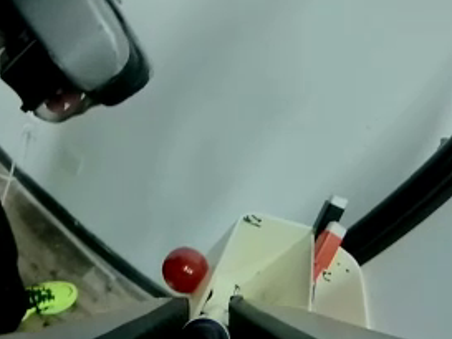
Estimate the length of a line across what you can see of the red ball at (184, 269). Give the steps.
Real span ~ 2.9 cm
Edge pixels: (168, 286), (201, 253)
Apparent span = sqrt((201 - 168)**2 + (286 - 253)**2) = 47 px
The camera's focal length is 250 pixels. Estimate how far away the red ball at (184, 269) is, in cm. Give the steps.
Distance from the camera = focal length * real span / apparent span = 250 * 2.9 / 47 = 15.4 cm
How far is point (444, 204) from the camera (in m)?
0.132
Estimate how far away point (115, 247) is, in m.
0.957
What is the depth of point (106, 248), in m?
0.961
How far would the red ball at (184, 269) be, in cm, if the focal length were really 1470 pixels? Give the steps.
Distance from the camera = focal length * real span / apparent span = 1470 * 2.9 / 47 = 90.7 cm
